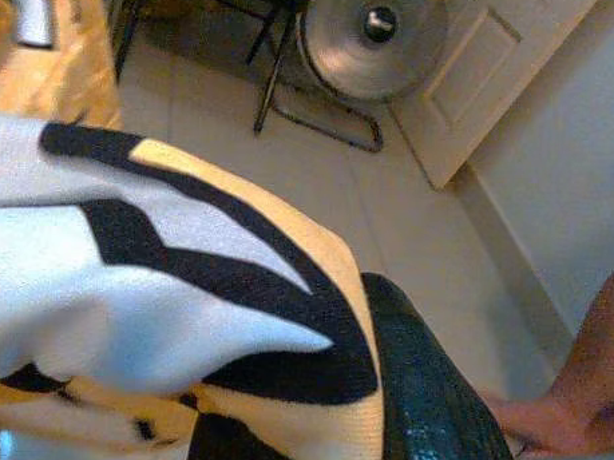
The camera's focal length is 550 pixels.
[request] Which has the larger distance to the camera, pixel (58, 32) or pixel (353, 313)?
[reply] pixel (58, 32)
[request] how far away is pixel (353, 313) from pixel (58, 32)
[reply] 45.0 cm
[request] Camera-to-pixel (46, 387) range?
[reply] 6.8 cm
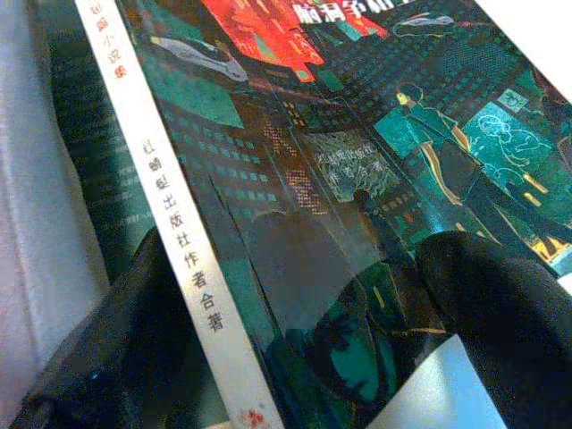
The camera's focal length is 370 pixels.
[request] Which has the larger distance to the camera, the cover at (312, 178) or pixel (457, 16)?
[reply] pixel (457, 16)
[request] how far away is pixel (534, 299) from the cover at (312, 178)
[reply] 6.2 cm
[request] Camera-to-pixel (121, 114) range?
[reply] 6.9 cm
